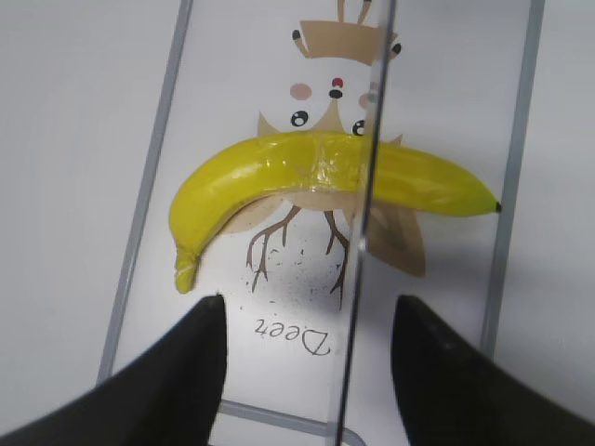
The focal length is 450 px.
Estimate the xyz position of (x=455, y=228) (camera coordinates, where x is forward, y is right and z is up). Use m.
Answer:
(0.267, 0.090, -0.011)

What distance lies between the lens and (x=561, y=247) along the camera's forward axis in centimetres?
26.5

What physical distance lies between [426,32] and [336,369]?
0.21 meters

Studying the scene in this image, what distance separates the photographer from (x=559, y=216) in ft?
0.87

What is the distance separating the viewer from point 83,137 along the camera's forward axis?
301 millimetres

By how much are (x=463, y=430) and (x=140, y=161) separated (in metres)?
0.27

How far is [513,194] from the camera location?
26.9 centimetres

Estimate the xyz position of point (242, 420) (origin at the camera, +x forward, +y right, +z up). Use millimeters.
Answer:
(277, -35, -127)

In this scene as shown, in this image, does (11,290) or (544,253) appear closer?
(544,253)

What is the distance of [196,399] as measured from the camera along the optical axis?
0.09 metres

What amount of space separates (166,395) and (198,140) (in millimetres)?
230

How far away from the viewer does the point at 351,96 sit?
11.04 inches

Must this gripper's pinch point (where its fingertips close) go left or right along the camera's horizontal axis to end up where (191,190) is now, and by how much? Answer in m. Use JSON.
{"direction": "left", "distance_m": 0.063}

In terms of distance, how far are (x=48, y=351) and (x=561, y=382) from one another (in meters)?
0.31

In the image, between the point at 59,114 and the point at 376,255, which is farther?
the point at 59,114

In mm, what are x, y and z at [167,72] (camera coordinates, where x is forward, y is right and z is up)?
(294, -85, 88)

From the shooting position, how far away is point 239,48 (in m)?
0.29

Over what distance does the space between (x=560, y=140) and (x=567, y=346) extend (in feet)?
0.39

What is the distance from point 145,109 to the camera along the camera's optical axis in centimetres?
29.7

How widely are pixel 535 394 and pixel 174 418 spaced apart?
0.06 m

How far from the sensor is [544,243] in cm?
26.6

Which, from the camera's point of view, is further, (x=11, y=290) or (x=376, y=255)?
(x=11, y=290)

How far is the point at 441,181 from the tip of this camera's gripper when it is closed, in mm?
150

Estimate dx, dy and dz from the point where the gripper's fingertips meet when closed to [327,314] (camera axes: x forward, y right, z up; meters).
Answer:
(0.152, 0.014, -0.030)

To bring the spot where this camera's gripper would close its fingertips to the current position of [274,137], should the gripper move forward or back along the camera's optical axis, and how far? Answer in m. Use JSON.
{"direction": "forward", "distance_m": 0.135}
